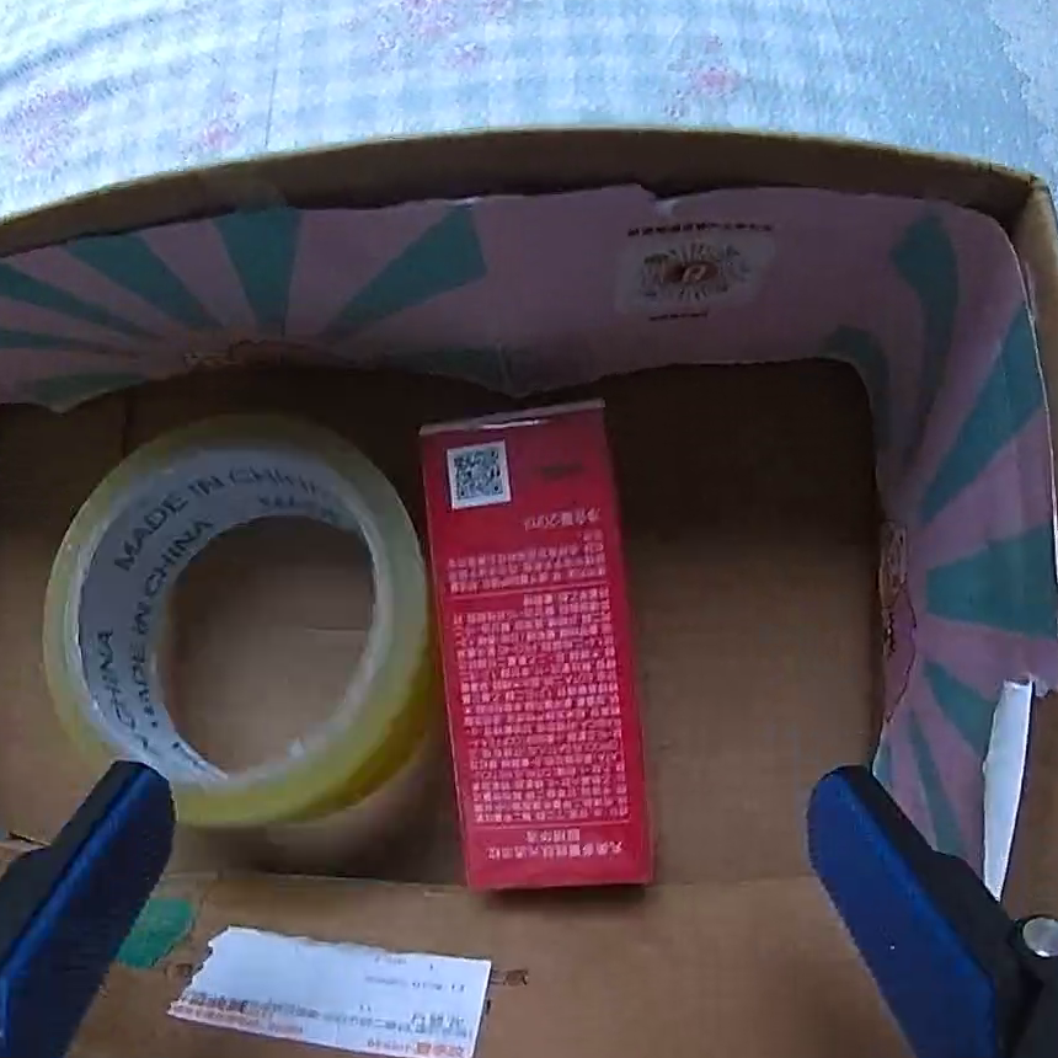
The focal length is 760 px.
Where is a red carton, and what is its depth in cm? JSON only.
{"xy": [545, 653], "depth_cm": 15.0}
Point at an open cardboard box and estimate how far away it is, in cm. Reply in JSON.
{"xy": [607, 1036], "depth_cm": 11.6}
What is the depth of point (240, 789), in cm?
16.2
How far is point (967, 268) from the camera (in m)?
0.103
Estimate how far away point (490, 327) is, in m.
0.154
